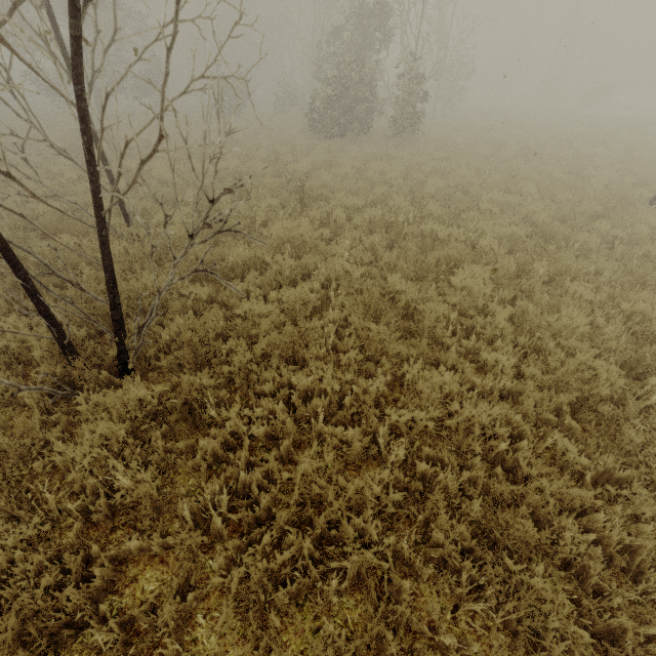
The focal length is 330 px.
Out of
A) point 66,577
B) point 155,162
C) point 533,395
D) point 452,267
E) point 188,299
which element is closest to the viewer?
point 66,577

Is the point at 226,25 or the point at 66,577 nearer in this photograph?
the point at 66,577

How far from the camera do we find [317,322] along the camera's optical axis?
5062 millimetres

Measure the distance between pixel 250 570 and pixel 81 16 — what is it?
4831mm

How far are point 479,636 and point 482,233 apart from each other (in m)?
7.21

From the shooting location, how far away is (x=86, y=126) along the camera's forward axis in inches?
126

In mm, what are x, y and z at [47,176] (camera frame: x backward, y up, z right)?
(-11461, 5283, -9796)

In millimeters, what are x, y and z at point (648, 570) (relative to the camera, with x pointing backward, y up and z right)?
(-2787, -2060, 2722)

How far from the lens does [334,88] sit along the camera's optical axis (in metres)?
16.5

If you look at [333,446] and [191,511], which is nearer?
[191,511]

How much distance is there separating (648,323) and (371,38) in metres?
20.5

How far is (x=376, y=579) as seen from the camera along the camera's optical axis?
275 centimetres

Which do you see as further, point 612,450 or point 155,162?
point 155,162

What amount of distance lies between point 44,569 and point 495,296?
21.3 feet

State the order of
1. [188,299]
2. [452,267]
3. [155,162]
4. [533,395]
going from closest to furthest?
[533,395], [188,299], [452,267], [155,162]

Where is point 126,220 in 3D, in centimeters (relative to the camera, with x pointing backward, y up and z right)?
(-717, 234, -440)

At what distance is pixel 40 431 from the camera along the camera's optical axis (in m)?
3.74

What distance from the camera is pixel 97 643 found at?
2270 mm

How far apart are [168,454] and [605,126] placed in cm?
3339

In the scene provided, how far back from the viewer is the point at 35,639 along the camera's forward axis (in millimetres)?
2209

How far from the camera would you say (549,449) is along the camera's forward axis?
3719mm
